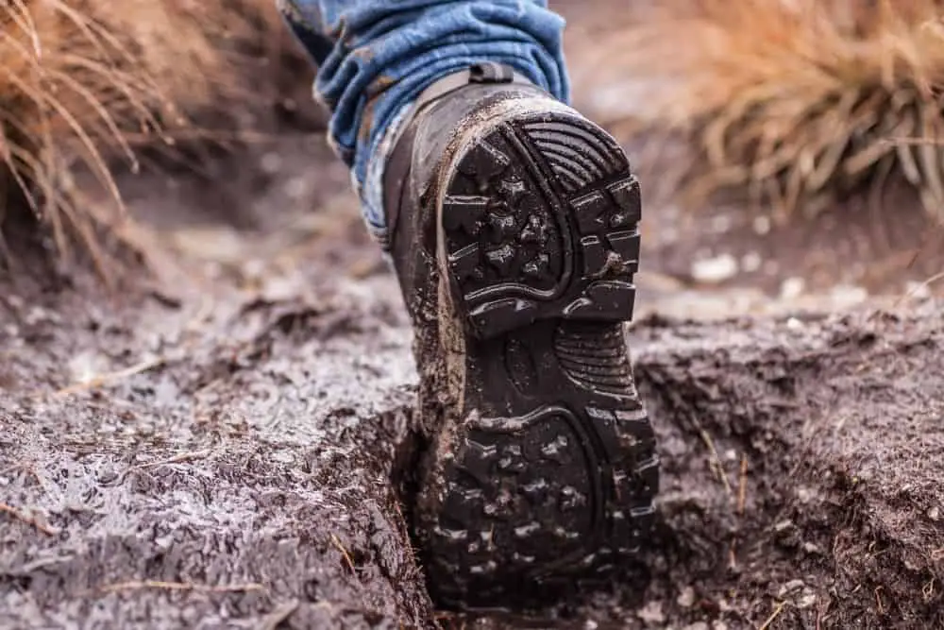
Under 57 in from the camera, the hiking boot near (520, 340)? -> Yes.
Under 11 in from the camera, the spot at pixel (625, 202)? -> No.
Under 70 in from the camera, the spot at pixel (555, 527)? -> Yes.
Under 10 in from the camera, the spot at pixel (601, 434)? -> No.
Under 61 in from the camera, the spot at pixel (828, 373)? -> Yes.
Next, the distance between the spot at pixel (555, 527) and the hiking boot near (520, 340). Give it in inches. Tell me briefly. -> 3.9 in
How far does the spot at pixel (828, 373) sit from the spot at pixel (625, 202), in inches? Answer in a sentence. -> It comes to 8.4 in.
